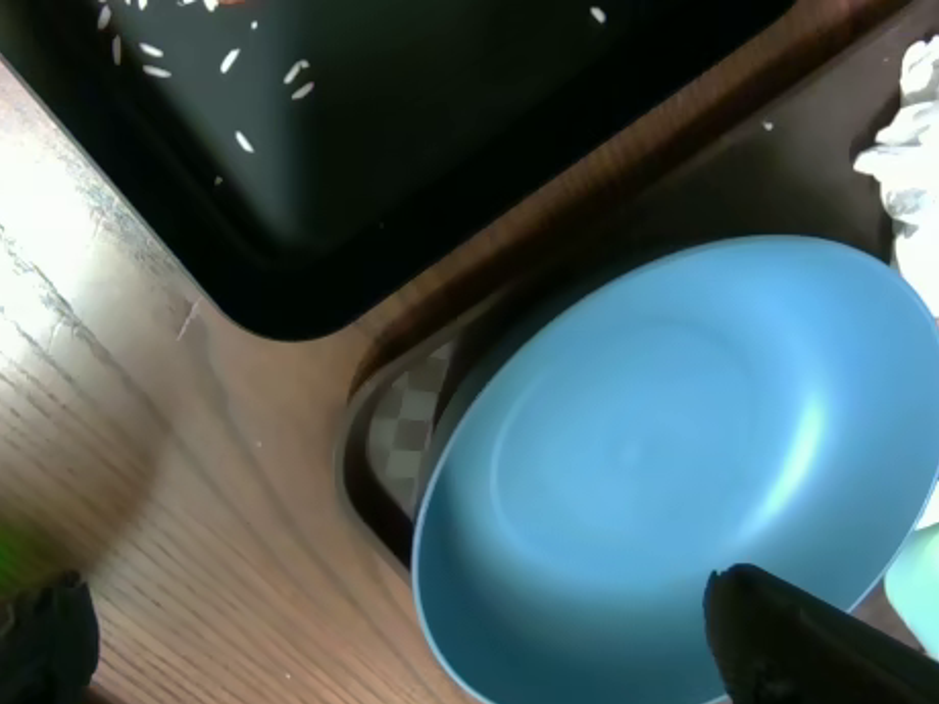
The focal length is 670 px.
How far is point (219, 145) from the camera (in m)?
0.192
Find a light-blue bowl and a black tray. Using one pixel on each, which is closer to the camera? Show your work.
Light-blue bowl: at (703, 431), depth ≈ 27.0 cm
Black tray: at (470, 92), depth ≈ 20.0 cm
Comparison: 20.0 < 27.0
Answer: black tray
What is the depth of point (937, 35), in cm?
21.8
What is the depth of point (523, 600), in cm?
27.7
